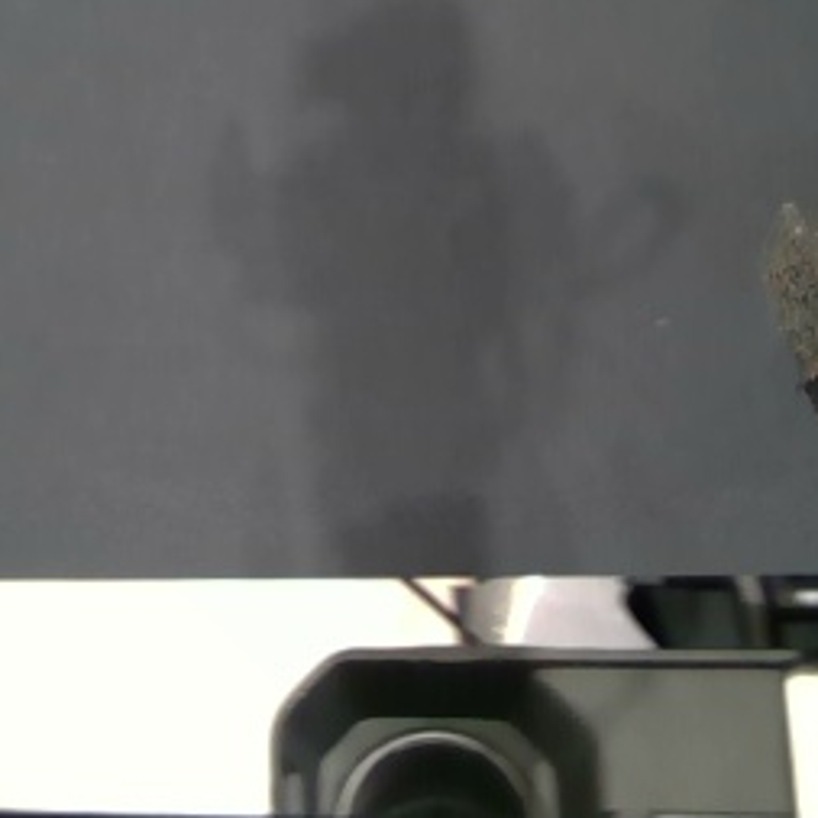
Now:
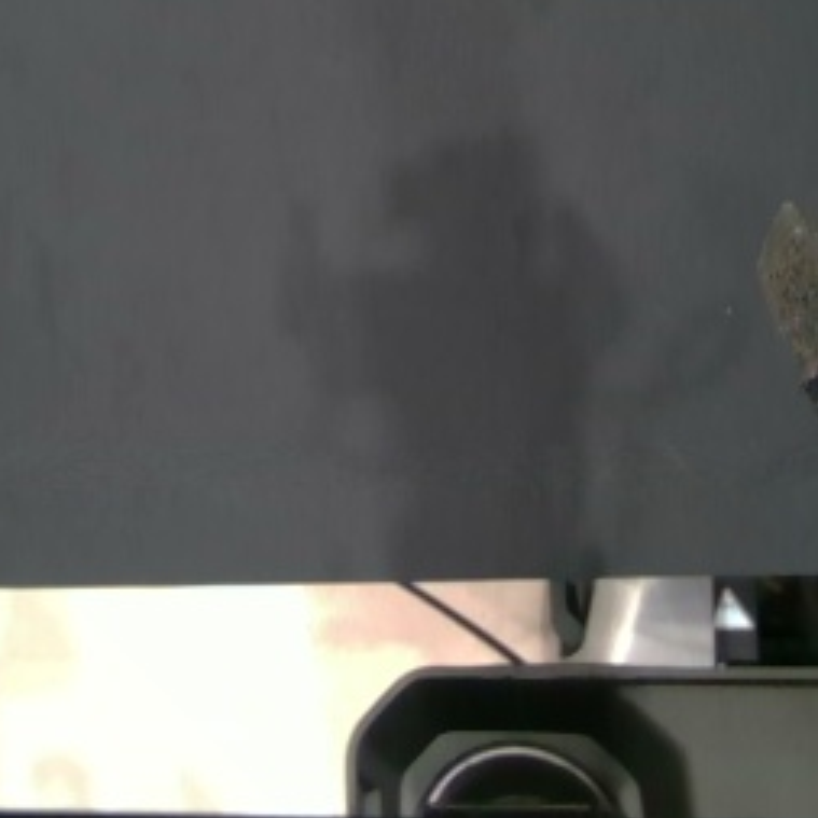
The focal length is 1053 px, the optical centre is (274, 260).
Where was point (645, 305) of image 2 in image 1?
[582, 312]
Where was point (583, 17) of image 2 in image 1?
[534, 12]
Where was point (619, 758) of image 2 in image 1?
[535, 743]
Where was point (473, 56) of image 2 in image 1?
[417, 48]
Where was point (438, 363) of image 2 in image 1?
[370, 365]
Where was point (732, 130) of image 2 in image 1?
[680, 137]
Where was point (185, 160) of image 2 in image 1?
[108, 147]
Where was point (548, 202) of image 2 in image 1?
[489, 204]
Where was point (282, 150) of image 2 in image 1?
[212, 140]
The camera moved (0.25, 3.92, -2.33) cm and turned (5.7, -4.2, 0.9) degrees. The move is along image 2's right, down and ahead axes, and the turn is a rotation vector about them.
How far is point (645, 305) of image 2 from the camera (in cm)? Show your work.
Same point in image 1: (582, 312)
Lens distortion: small
Corrected for the turn = (582, 312) rotated by (-5.7, 4.2, -0.9) degrees = (673, 415)
Shift in y = 415 - 305 = 110 px
Pixels from centre = 415 - 260 = 155 px
Depth = (focal length * move down - pixels from centre * move ahead) / shift = (1053 * 3.92 - 155 * (-2.33)) / 110 = (4127.76 - (-361.15)) / 110 = 4488.91 / 110 = 40.8 cm
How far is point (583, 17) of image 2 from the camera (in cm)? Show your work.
Same point in image 1: (534, 12)
Lens distortion: small
Corrected for the turn = (534, 12) rotated by (-5.7, 4.2, -0.9) degrees = (609, 112)
Shift in y = 112 - 17 = 95 px
Pixels from centre = 112 - 260 = -148 px
Depth = (focal length * move down - pixels from centre * move ahead) / shift = (1053 * 3.92 - (-148) * (-2.33)) / 95 = (4127.76 - 344.84) / 95 = 3782.92 / 95 = 39.8 cm
